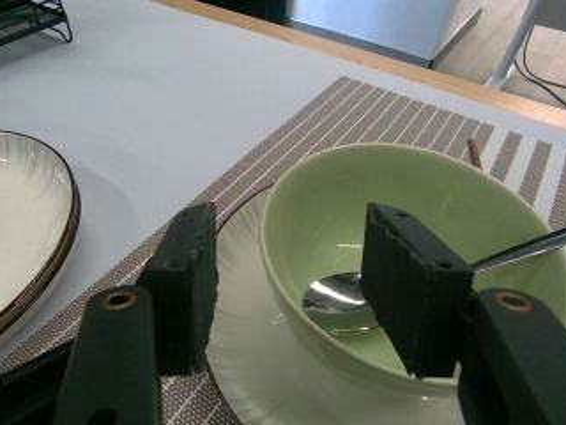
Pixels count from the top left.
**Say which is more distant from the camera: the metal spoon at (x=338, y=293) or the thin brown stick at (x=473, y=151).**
thin brown stick

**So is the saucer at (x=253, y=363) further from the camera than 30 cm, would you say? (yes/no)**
No.

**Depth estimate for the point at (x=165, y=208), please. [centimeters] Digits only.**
26.1

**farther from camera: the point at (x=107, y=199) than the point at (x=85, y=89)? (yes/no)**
No.

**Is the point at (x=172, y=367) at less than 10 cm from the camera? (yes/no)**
Yes.

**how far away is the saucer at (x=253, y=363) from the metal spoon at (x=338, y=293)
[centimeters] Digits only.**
5.3

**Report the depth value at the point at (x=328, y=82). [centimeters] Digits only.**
39.0

